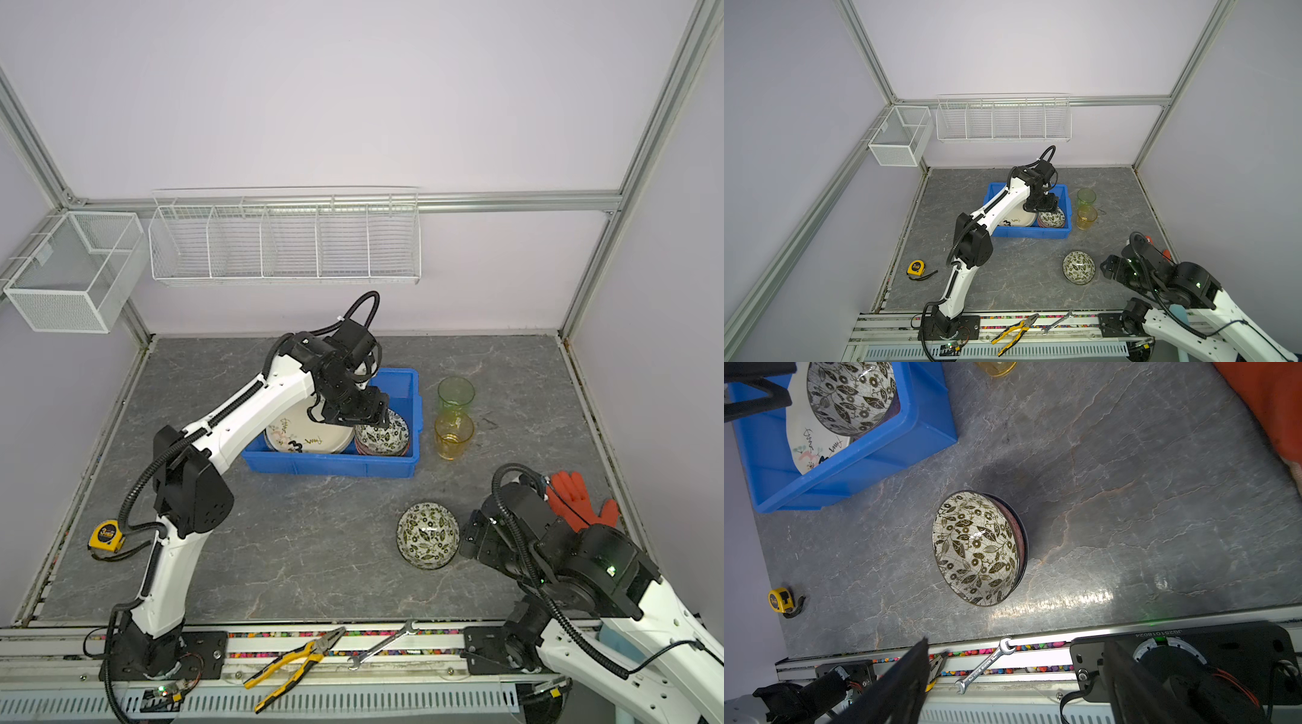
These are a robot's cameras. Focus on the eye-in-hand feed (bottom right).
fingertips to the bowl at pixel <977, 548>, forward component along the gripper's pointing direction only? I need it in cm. 17.1 centimeters.
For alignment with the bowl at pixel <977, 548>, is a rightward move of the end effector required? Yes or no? No.
